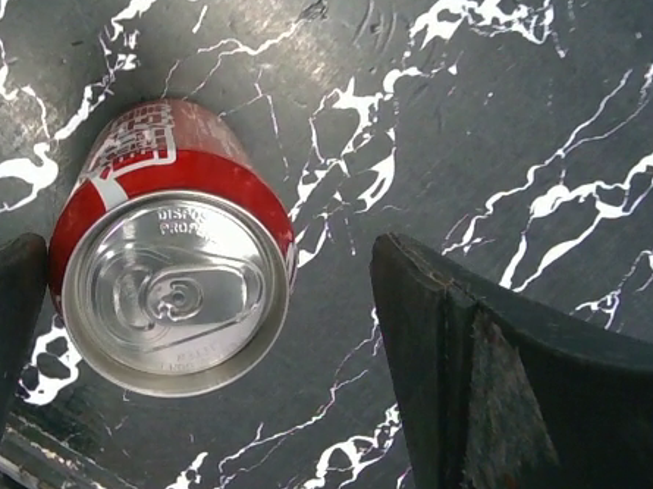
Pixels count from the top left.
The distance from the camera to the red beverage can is 0.13 m.
